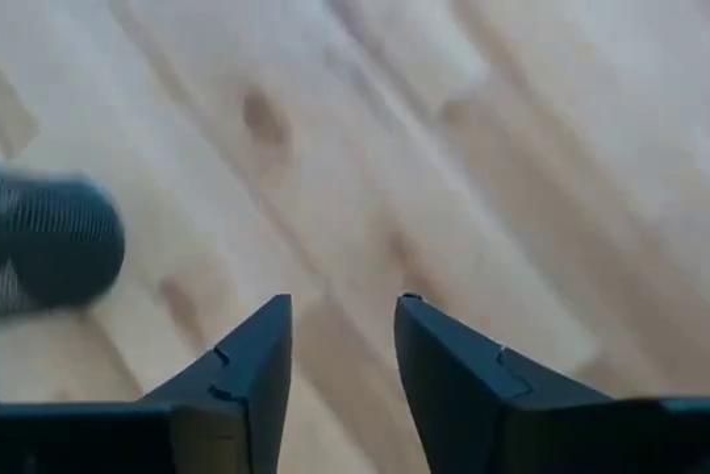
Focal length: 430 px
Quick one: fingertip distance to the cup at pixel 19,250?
Approximately 16.1 centimeters
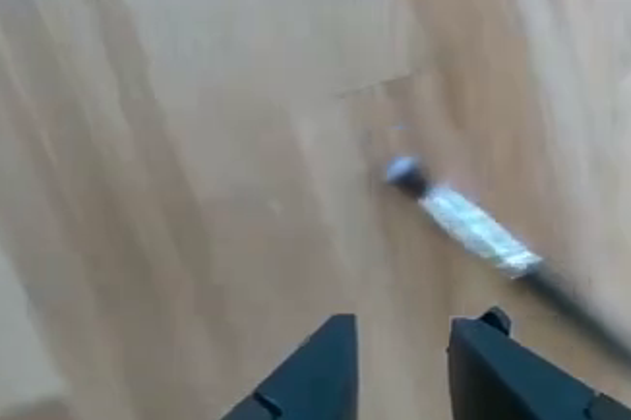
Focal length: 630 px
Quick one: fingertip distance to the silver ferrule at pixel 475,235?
Approximately 9.4 centimeters
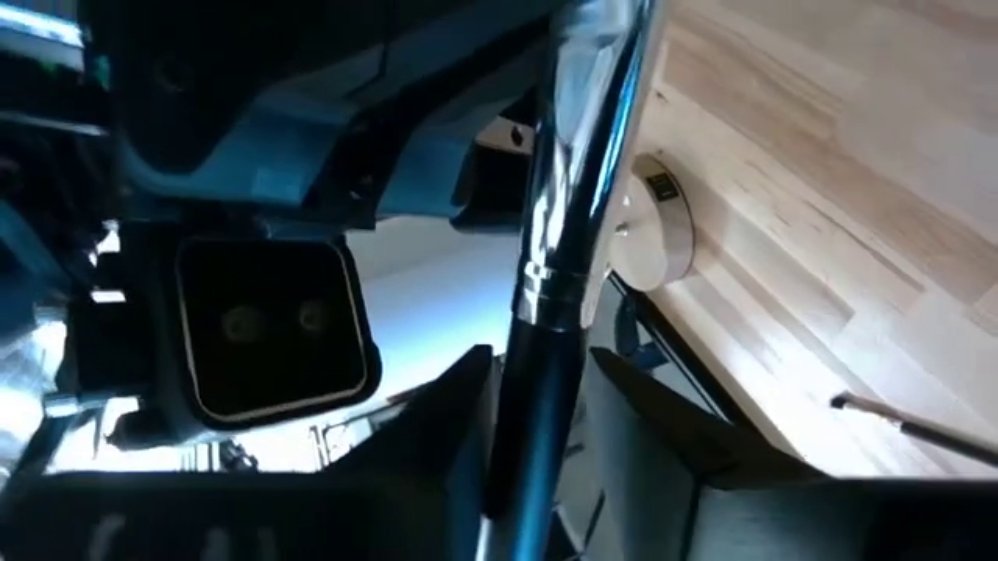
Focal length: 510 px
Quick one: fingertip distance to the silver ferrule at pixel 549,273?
Approximately 4.0 centimeters
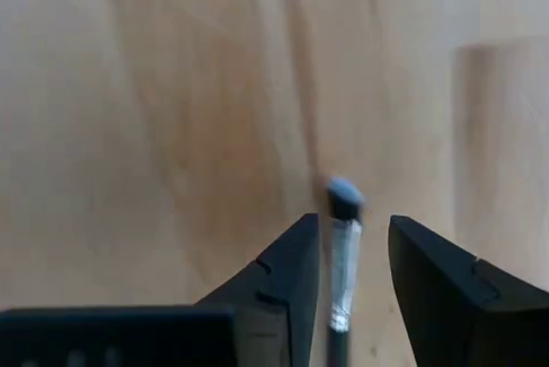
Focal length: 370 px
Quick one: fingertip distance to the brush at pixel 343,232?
Approximately 1.3 centimeters
